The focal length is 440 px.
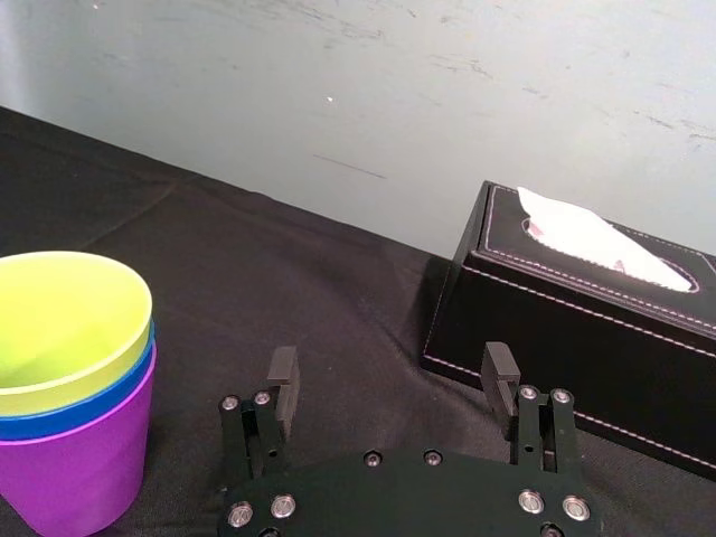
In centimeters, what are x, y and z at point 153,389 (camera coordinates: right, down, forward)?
(-11.3, 6.2, 23.8)

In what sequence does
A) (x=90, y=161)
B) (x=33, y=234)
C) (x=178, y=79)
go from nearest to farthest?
1. (x=33, y=234)
2. (x=90, y=161)
3. (x=178, y=79)

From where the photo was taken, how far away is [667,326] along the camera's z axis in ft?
0.76

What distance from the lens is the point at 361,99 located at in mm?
623

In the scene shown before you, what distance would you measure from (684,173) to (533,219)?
0.42 metres

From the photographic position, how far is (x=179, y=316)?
28.6 cm

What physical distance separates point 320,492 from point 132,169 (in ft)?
1.35

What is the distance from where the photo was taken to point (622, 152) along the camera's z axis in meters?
0.56

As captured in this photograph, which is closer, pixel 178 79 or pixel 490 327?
pixel 490 327

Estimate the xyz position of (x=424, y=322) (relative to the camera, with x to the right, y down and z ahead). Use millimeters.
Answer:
(47, 36, 334)

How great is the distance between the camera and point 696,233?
0.58 meters

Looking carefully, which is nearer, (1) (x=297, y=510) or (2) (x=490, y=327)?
(1) (x=297, y=510)

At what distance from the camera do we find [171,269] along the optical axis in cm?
32.2

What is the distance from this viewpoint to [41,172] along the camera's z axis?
0.39m

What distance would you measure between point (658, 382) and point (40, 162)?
51.5 cm

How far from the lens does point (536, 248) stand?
0.867 ft

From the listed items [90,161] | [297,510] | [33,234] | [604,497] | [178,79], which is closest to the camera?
[297,510]

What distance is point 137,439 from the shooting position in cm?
16.2

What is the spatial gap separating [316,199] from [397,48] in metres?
0.26

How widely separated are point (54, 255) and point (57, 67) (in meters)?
0.80

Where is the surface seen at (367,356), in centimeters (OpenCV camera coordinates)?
(0.3, 5.4, 29.4)

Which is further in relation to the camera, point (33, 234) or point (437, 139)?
point (437, 139)

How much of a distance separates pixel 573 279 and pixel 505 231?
52mm
